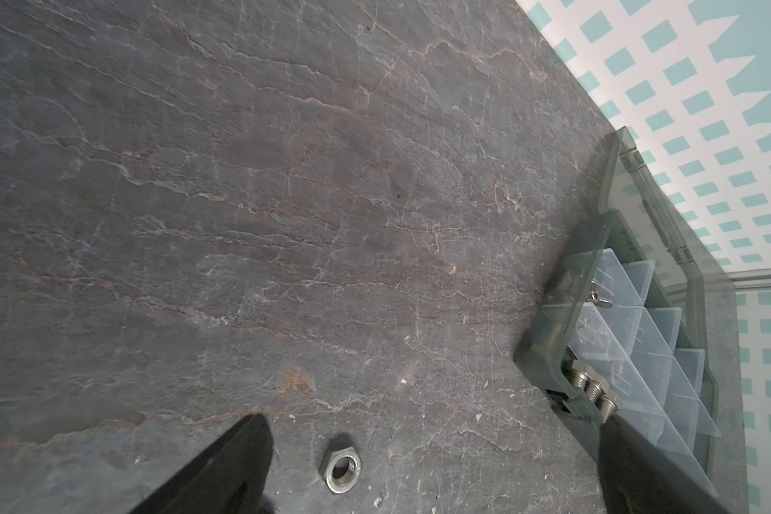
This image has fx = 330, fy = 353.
Relative to the gripper, how far over to the left or right is the silver nut located at (340, 463)? Use a full sentence.
The lateral offset of the silver nut located at (340, 463) from the gripper fingertips is 53 millimeters left.
How far forward of the tool tip is the silver nut located at (340, 463), along the tool axis? Use a full sentence.
To be level with the silver nut located at (340, 463), the gripper must still advance 65 millimeters.
Up or down from the gripper's aim in the wrist cam: how far to the silver nut located at (340, 463)? Use a full sentence.
In the gripper's frame, the silver nut located at (340, 463) sits relative to its pointing line, up or down, at 114 millimeters down.
